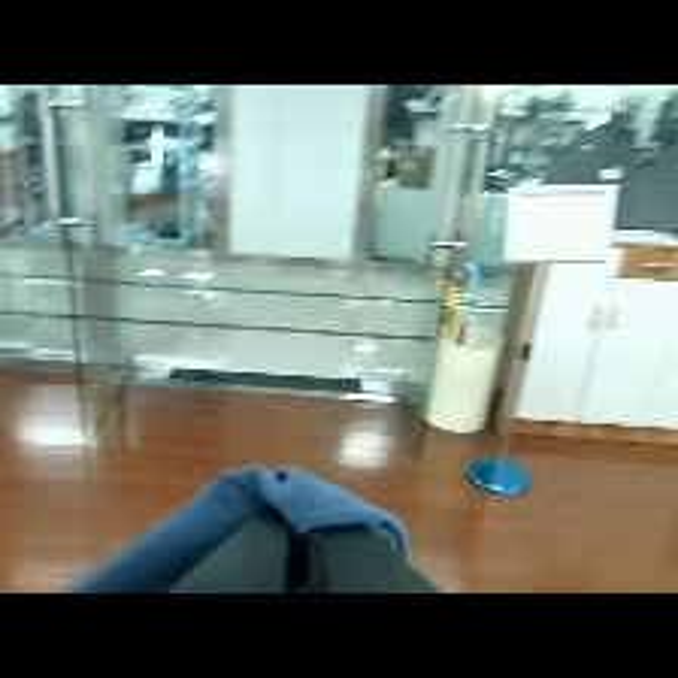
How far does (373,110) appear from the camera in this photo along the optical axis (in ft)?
5.695

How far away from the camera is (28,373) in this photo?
6.790 ft

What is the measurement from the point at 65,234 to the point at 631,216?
1.485 metres

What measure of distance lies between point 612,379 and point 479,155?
79.3 centimetres

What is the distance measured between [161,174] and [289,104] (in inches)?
14.98

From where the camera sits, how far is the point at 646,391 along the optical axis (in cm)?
205.2

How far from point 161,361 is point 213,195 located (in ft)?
1.751

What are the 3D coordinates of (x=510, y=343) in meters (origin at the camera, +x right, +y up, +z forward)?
(0.610, 0.094, 1.962)

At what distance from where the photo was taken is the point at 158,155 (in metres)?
1.817

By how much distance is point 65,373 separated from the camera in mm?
2064

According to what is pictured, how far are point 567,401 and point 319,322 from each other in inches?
30.56

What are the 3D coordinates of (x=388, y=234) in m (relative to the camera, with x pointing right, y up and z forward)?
(0.258, 0.388, 1.893)

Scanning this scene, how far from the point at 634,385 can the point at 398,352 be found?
69.5 centimetres

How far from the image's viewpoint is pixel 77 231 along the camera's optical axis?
1.877m

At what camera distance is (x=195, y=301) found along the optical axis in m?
2.017

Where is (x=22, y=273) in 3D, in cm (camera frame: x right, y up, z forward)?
(-75.4, 28.5, 192.7)

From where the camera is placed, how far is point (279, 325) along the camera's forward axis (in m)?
2.045

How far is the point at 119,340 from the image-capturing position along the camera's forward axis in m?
2.073
